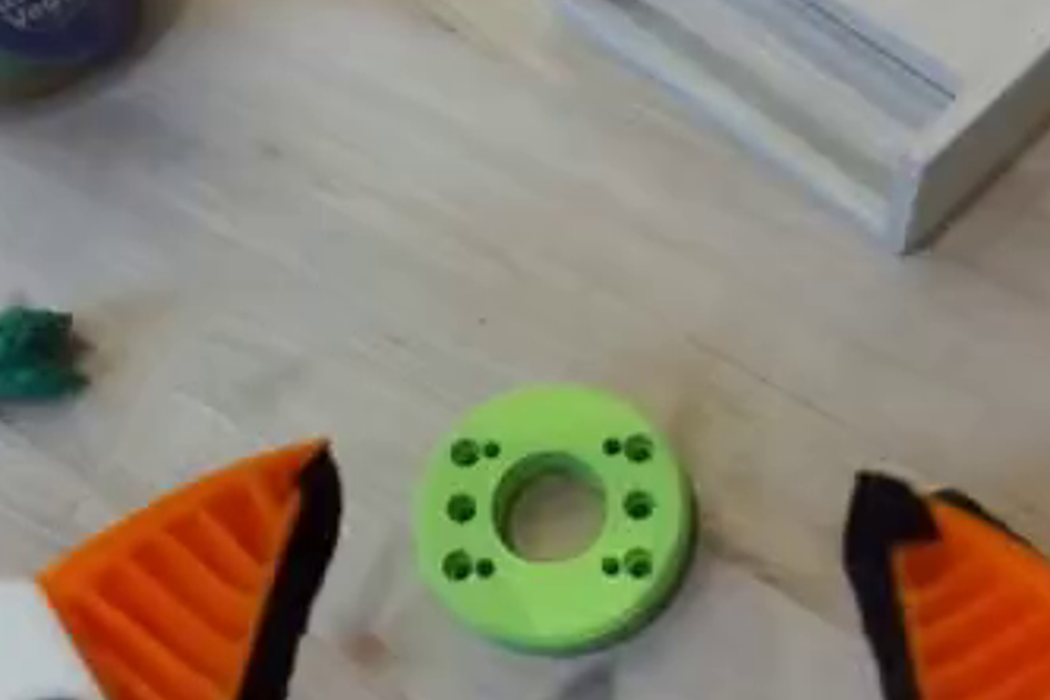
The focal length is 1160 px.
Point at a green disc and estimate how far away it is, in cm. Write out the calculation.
Location: (569, 603)
Opposite edges: (414, 520), (692, 520)
Size in the image = 692 − 414 = 278 px
True size ≈ 8.9 cm
Distance = focal length × true size ÷ size in the image = 1160 × 8.9 ÷ 278 = 37.1 cm
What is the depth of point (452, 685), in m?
0.37
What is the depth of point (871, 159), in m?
0.41
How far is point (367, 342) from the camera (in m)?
0.42
